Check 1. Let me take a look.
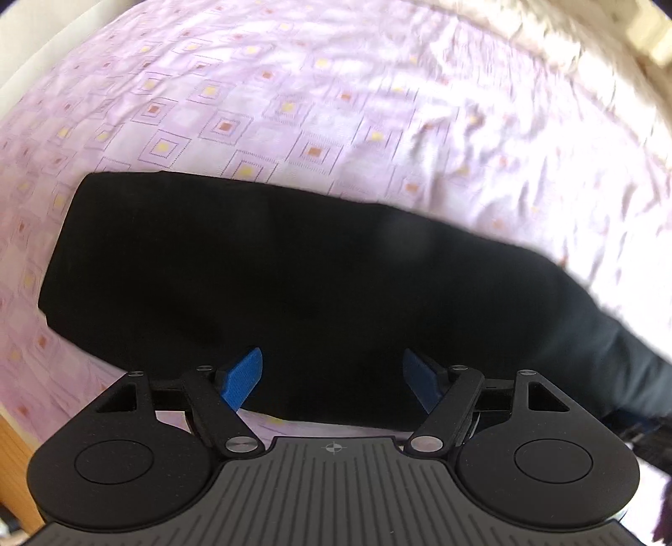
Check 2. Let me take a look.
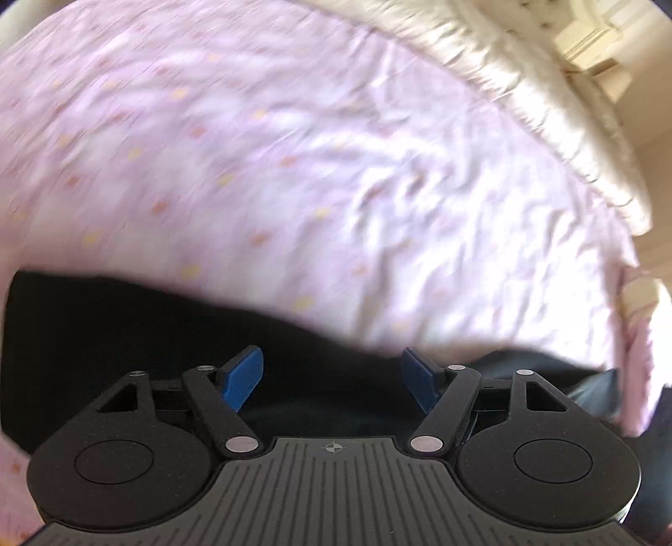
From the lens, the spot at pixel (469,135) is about 41.6 centimetres away.
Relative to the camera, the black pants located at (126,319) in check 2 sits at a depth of 17.4 centimetres.
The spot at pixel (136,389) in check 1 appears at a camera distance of 7.6 centimetres.
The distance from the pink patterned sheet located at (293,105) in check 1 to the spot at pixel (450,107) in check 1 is 17.0 centimetres.
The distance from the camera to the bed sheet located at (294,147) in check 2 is 27.8 centimetres.
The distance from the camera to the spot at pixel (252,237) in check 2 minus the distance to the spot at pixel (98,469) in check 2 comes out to 20.0 centimetres.
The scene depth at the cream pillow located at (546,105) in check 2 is 48.1 centimetres.
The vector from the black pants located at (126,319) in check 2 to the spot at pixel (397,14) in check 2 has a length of 57.2 centimetres.
